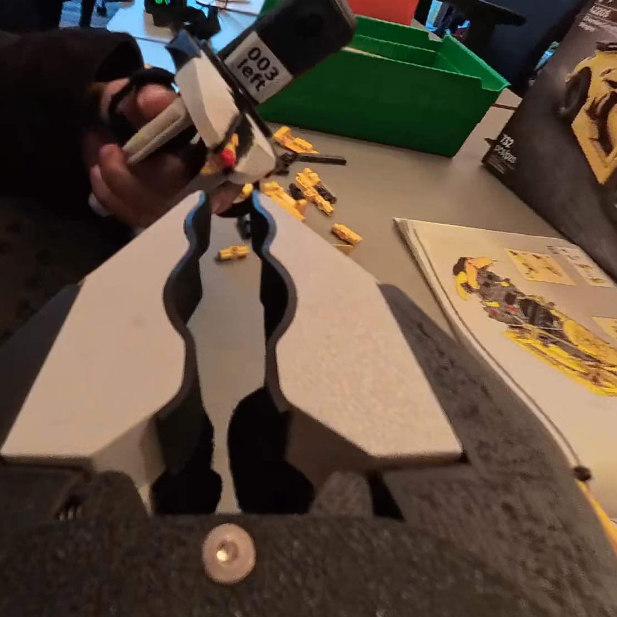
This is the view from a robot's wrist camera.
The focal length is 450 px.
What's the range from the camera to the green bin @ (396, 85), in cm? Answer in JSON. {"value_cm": 50.1}
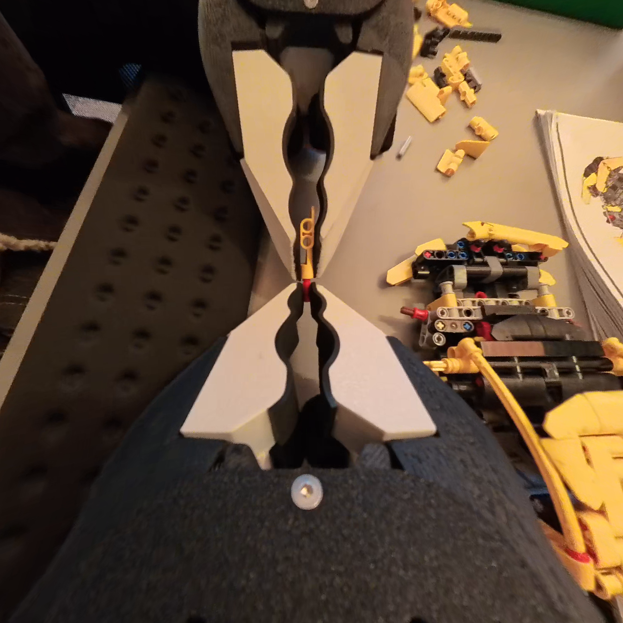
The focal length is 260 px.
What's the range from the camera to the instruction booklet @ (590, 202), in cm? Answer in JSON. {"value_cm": 21.8}
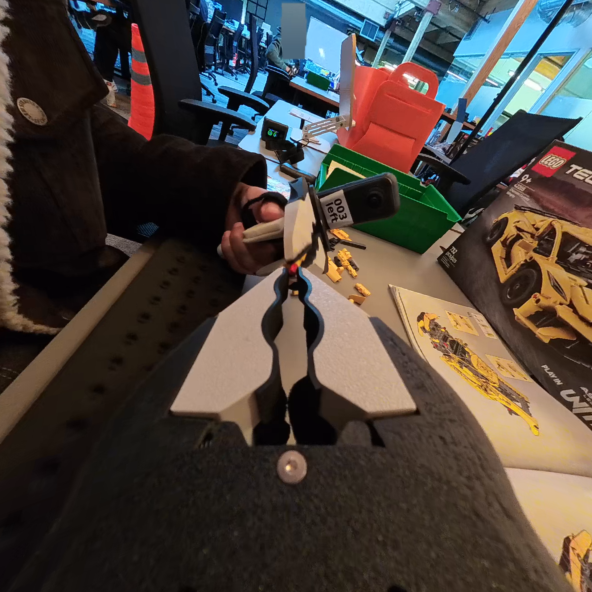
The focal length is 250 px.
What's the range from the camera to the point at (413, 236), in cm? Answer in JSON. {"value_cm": 54.1}
